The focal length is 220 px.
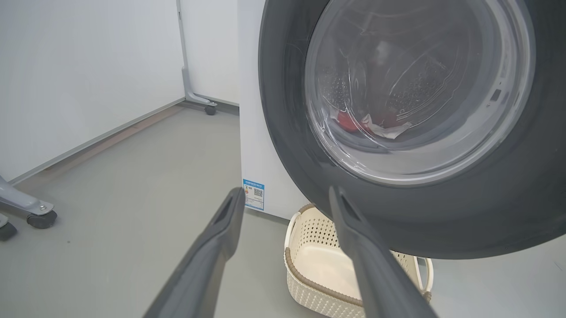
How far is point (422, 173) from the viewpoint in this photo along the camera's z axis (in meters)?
0.42

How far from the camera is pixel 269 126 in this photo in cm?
46.9

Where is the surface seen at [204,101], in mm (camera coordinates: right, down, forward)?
(-408, -342, 1107)

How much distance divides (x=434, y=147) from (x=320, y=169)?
8.90 inches

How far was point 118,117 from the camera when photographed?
2.783 feet

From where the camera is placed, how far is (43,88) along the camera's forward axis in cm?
60.1

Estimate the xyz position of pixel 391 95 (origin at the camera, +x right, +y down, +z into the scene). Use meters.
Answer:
(0.212, -0.146, 0.428)

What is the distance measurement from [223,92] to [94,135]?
56.5cm

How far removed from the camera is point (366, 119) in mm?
461

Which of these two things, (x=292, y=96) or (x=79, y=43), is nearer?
(x=292, y=96)

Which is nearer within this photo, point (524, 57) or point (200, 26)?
point (524, 57)

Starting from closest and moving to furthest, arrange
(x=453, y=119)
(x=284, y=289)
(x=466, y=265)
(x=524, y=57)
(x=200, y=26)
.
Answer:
(x=524, y=57), (x=453, y=119), (x=284, y=289), (x=466, y=265), (x=200, y=26)

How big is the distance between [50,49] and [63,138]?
27.5cm

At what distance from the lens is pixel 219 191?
26.72 inches

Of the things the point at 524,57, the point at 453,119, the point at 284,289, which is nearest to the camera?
the point at 524,57

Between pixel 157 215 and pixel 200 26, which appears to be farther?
pixel 200 26

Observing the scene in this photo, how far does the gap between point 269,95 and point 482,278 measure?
2.592 feet

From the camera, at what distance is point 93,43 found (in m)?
0.68

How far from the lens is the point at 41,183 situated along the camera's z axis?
0.57 metres

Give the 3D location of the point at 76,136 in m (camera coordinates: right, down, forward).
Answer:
(-0.727, -0.112, 0.728)

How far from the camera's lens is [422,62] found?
1.254 ft

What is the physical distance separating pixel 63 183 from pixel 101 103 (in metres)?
0.34

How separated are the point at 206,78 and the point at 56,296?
97.8 cm
